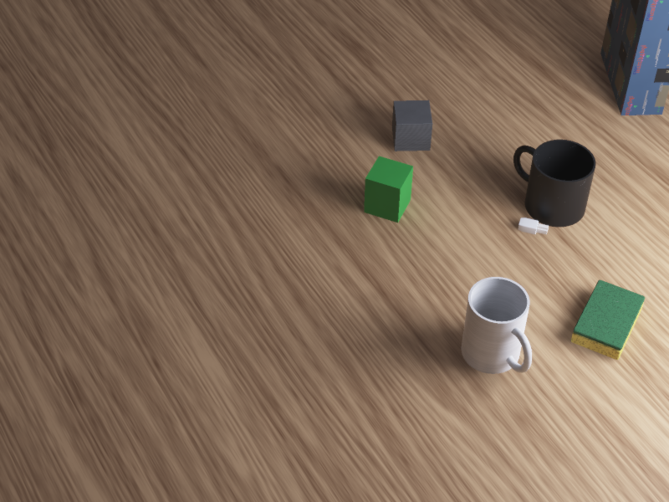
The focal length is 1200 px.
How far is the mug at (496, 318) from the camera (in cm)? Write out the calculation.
True span ≈ 12.4 cm
Edge pixels: (496, 277), (496, 373)
Apparent span = 373 - 277 = 96 px
Distance = focal length × true span / apparent span = 1200 × 12.4 / 96 = 155.0 cm
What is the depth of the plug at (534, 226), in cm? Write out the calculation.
True span ≈ 4.0 cm
Edge pixels: (519, 223), (546, 230)
Apparent span = √((546 - 519)² + (230 - 223)²) = 28 px
Distance = focal length × true span / apparent span = 1200 × 4.0 / 28 = 171.4 cm
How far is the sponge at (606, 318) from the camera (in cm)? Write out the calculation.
True span ≈ 6.6 cm
Edge pixels: (585, 308), (632, 330)
Apparent span = √((632 - 585)² + (330 - 308)²) = 52 px
Distance = focal length × true span / apparent span = 1200 × 6.6 / 52 = 152.3 cm
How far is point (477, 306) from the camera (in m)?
1.539
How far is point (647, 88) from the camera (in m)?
1.838
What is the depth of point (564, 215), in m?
1.694
